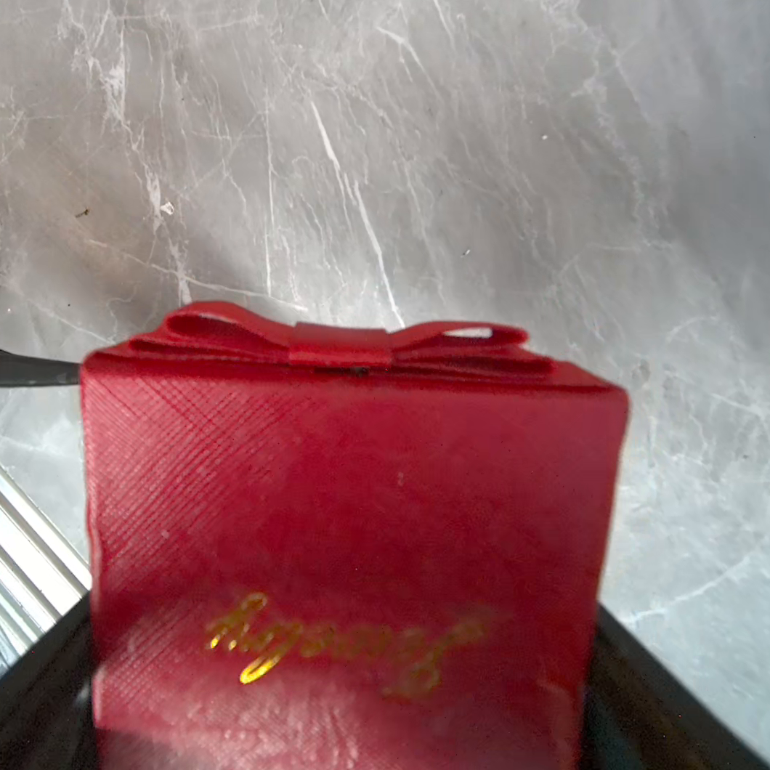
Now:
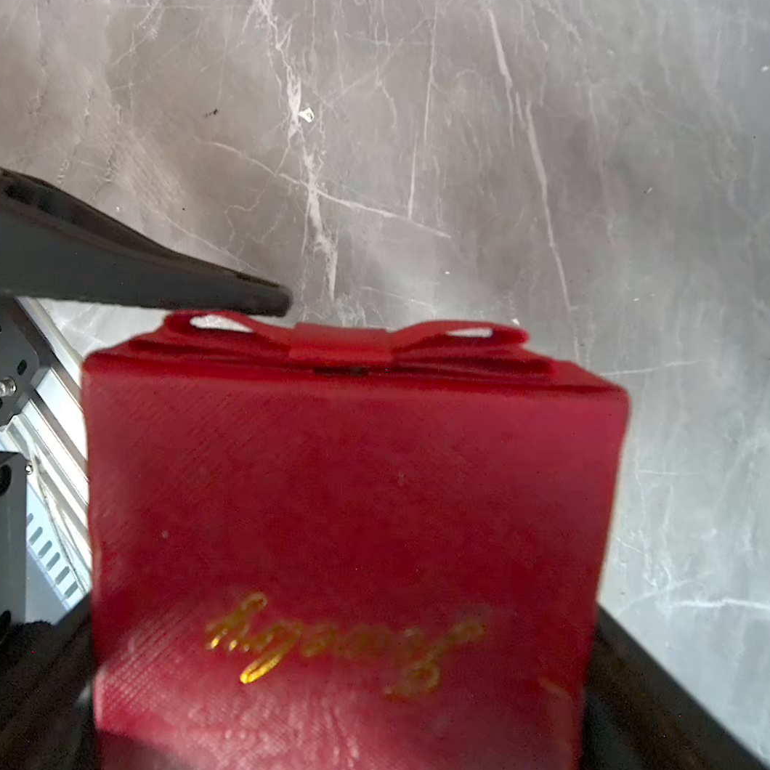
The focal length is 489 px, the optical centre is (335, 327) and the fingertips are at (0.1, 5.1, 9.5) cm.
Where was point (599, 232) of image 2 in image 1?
[432, 294]
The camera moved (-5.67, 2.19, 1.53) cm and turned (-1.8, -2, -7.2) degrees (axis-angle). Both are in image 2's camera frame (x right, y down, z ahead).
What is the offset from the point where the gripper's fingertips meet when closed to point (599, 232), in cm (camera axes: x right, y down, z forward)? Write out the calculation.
Same point in image 1: (432, 294)
Lens distortion: small
Corrected for the turn = (432, 294) rotated by (1.8, 2, 7.2) degrees = (454, 292)
Shift in x = 454 − 599 = -145 px
Pixels from centre = 454 − 335 = 119 px
Depth = (focal length × move right − pixels from centre × move ahead) / shift = (489 × (-5.67) − 119 × 1.53) / (-145) = (-2772.63 − 182.07) / (-145) = -2954.7 / (-145) = 20.4 cm
Right of the camera ≈ 11.1 cm
Down from the camera ≈ -3.7 cm
From the fingertips = (right, down, depth) − fingertips = (11.1, -3.7, 20.4) − (0.1, 5.1, 9.5) = (11.0, -8.8, 10.9) cm
Is that point where the fingertips would close? no
